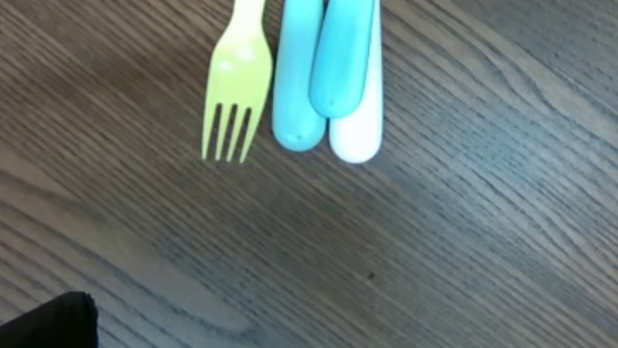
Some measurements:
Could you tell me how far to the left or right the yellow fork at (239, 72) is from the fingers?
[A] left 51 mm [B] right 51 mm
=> [A]
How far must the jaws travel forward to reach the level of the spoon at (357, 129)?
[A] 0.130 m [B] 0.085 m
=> [A]
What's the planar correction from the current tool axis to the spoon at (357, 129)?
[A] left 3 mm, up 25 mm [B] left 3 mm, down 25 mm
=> [B]
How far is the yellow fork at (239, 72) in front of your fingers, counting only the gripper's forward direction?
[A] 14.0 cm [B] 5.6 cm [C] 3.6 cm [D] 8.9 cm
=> [A]
